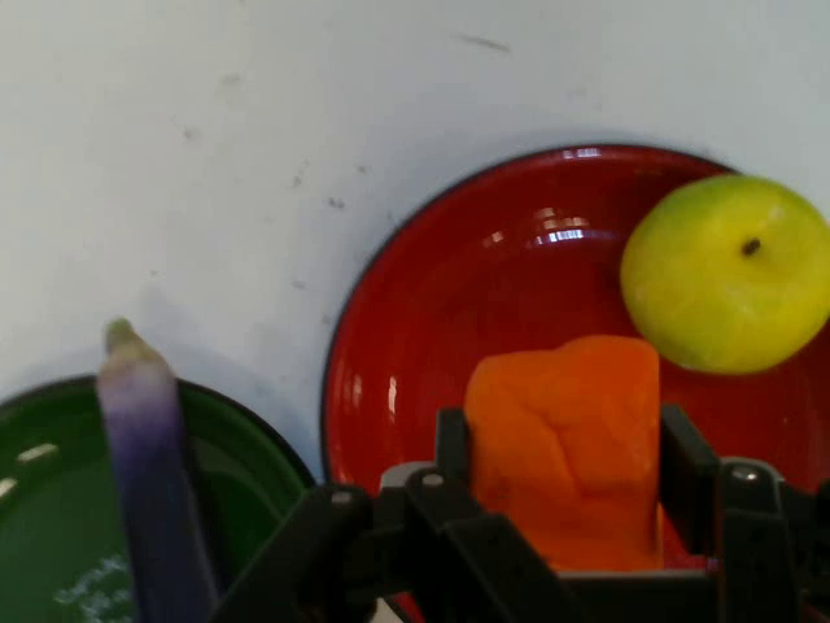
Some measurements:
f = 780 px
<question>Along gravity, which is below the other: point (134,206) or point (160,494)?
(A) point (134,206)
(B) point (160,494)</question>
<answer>(A) point (134,206)</answer>
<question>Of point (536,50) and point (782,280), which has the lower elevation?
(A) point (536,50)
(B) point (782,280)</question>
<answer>(A) point (536,50)</answer>
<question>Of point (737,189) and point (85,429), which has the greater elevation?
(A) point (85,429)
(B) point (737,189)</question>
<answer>(B) point (737,189)</answer>
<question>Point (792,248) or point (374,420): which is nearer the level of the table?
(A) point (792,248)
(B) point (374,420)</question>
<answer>(B) point (374,420)</answer>
